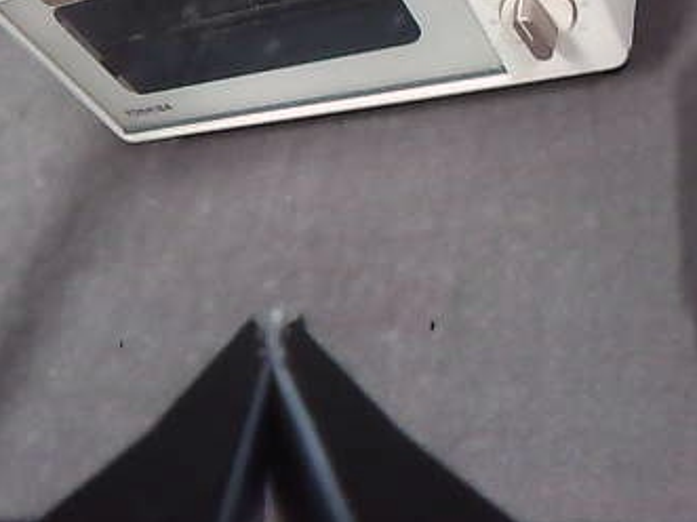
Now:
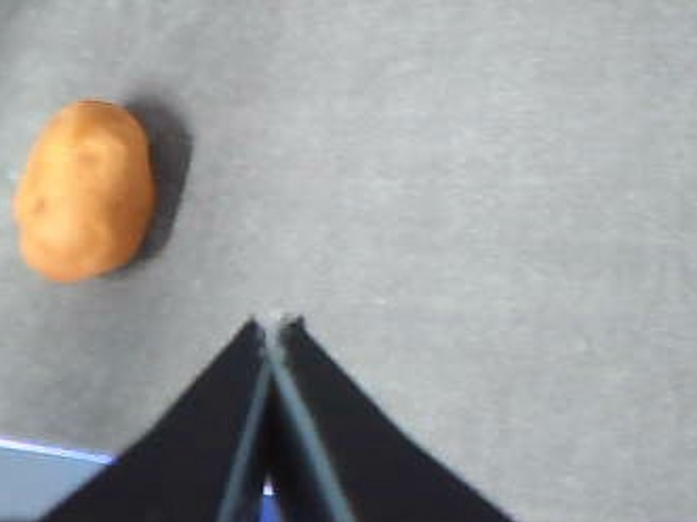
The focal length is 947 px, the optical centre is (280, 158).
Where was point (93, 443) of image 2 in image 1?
out of view
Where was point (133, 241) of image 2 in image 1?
out of view
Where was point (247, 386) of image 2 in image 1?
on the gripper
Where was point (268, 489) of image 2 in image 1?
on the gripper
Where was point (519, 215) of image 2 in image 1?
out of view
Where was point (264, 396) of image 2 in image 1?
on the gripper
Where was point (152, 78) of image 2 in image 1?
hidden
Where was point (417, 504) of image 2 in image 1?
on the gripper
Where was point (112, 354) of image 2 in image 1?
out of view
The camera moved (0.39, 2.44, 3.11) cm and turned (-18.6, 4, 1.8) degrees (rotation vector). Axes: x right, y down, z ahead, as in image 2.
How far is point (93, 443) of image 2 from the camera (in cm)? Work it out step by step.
Match in image 1: out of view, so can't triangulate
Depth by eye ≈ 45.2 cm
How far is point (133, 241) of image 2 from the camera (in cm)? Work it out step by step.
Match in image 1: out of view, so can't triangulate
Depth by eye ≈ 45.7 cm
